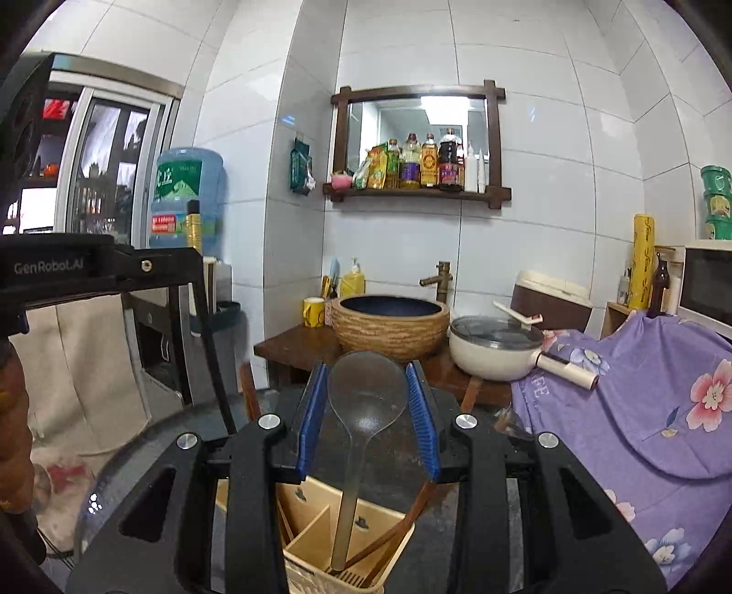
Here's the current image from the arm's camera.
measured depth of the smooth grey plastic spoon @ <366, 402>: 12 cm
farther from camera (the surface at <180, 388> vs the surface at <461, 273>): the surface at <461, 273>
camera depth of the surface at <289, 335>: 101 cm
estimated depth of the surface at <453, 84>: 94 cm
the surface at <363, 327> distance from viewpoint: 77 cm
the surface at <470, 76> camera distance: 90 cm
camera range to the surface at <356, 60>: 106 cm
